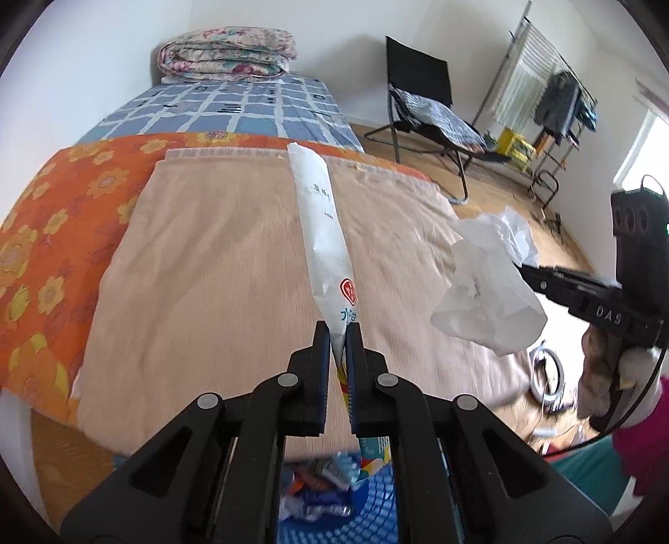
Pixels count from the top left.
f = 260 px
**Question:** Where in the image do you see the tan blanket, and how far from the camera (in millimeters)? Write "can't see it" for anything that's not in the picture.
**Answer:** (200, 268), 287 millimeters

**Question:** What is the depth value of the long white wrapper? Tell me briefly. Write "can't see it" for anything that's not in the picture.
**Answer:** Relative to the camera, the long white wrapper sits at a depth of 136 millimeters.

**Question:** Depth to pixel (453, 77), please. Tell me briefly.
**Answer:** The distance between the lens and pixel (453, 77) is 1469 millimeters.

